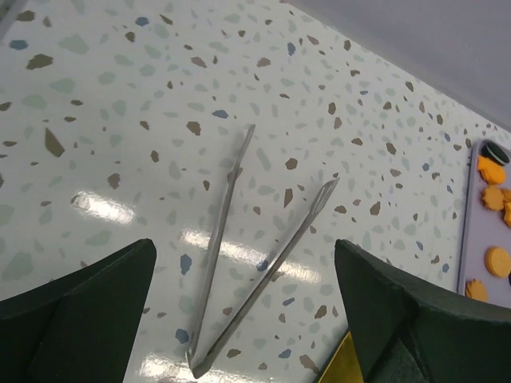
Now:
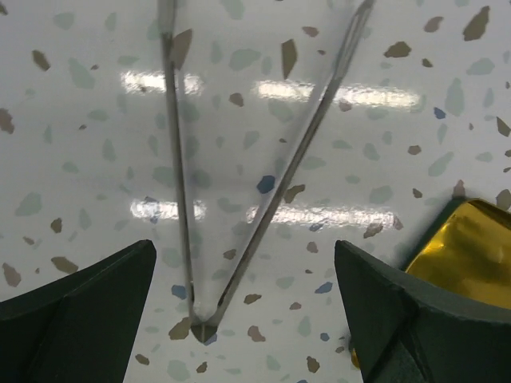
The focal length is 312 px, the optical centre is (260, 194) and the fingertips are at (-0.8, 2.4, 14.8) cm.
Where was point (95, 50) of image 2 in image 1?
[187, 161]
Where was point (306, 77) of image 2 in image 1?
[295, 209]
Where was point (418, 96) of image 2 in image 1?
[350, 235]
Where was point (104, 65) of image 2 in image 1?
[189, 170]
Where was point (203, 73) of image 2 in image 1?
[242, 191]
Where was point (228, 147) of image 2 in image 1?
[245, 235]
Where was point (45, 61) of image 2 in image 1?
[157, 157]
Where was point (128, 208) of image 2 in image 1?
[169, 259]
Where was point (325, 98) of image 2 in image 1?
[304, 222]
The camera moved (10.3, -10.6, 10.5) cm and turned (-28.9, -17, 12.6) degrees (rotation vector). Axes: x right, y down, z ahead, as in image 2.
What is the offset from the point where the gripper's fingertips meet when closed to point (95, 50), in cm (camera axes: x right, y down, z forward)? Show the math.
Same point in image 1: (187, 161)
Lens distortion: small
Without the rotation = (187, 161) rotated by (28.9, 17, -12.6) degrees = (251, -9)
Shift in x = 251 − 95 = 156 px
Pixels from centre = 251 − 260 = -9 px
Depth = (focal length × move right − pixels from centre × move ahead) ÷ shift = (312 × 10.3 − (-9) × 10.5) ÷ 156 = (3213.6 − (-94.5)) ÷ 156 = 3308.1 ÷ 156 = 21.2 cm
Right of the camera ≈ -11.4 cm
Down from the camera ≈ -9.9 cm
From the fingertips = (right, down, depth) − fingertips = (-11.4, -9.9, 21.2) − (-0.8, 2.4, 14.8) = (-10.6, -12.3, 6.4) cm
If I closed now, would that point be between the fingertips? no
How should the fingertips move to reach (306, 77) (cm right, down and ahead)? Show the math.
Same point in image 1: (295, 209)
Lens distortion: small
Without the rotation = (295, 209) rotated by (28.9, 17, -12.6) degrees = (390, 12)
Shift in x = 390 − 306 = 84 px
Pixels from centre = 390 − 260 = 130 px
Depth = (focal length × move right − pixels from centre × move ahead) ÷ shift = (312 × 10.3 − 130 × 10.5) ÷ 84 = (3213.6 − 1365) ÷ 84 = 1848.6 ÷ 84 = 22.0 cm
Right of the camera = (x − centre x) × depth ÷ focal length = (306 − 260) × 22.0 ÷ 312 = 3.2 cm
Down from the camera = (y − centre y) × depth ÷ focal length = (77 − 194) × 22.0 ÷ 312 = -8.2 cm
From the fingertips = (right, down, depth) − fingertips = (3.2, -8.2, 22.0) − (-0.8, 2.4, 14.8) = (4.0, -10.6, 7.2) cm
If I closed now, would that point be between the fingertips? no
